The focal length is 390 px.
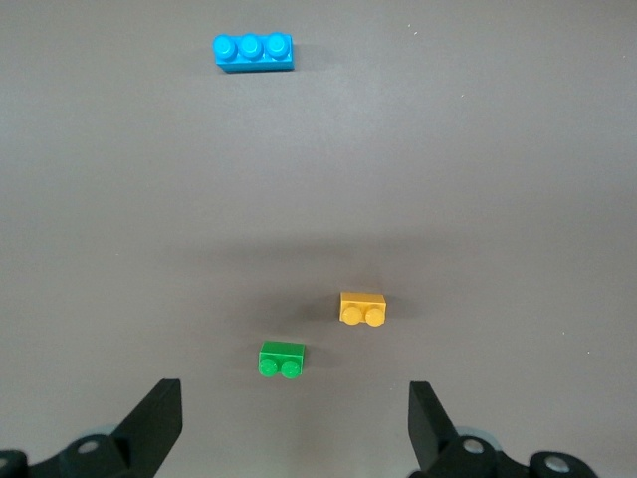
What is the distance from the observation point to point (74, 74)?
19.86 inches

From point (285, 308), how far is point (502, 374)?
13.89 inches

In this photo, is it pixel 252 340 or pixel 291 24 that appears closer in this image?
pixel 291 24

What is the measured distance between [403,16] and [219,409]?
2.061 ft

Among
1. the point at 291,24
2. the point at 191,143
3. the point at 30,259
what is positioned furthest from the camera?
the point at 30,259

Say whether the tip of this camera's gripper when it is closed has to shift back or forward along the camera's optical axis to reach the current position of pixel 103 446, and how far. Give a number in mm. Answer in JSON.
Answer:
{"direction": "back", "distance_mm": 57}

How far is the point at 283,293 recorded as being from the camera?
56.9 centimetres

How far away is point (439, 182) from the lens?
535 millimetres

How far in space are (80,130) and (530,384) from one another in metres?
0.759

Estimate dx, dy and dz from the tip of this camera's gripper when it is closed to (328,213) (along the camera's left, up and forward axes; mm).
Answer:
(-21, 104, 380)

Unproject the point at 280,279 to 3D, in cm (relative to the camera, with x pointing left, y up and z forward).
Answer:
(6.0, -5.3, 56.5)

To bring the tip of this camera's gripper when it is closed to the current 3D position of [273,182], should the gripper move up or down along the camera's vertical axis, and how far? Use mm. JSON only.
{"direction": "up", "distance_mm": 146}

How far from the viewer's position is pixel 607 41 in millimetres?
496

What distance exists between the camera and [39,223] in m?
0.547

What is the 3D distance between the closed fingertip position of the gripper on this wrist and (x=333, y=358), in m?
0.443

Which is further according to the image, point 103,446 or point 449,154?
point 449,154

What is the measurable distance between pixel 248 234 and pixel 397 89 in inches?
11.17

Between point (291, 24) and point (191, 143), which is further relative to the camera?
point (191, 143)

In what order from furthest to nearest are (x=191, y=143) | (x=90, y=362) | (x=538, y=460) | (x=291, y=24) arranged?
1. (x=90, y=362)
2. (x=191, y=143)
3. (x=291, y=24)
4. (x=538, y=460)

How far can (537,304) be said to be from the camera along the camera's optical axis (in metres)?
0.571

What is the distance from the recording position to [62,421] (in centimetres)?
61.7

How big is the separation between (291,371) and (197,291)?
0.180 m

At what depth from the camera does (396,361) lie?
23.31 inches

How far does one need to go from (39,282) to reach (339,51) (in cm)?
54.2

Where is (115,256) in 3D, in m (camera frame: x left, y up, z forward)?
(0.299, -0.019, 0.558)

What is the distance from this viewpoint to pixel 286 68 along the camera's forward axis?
1.635 ft

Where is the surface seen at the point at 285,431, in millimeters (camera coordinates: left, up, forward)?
(59, -304, 619)
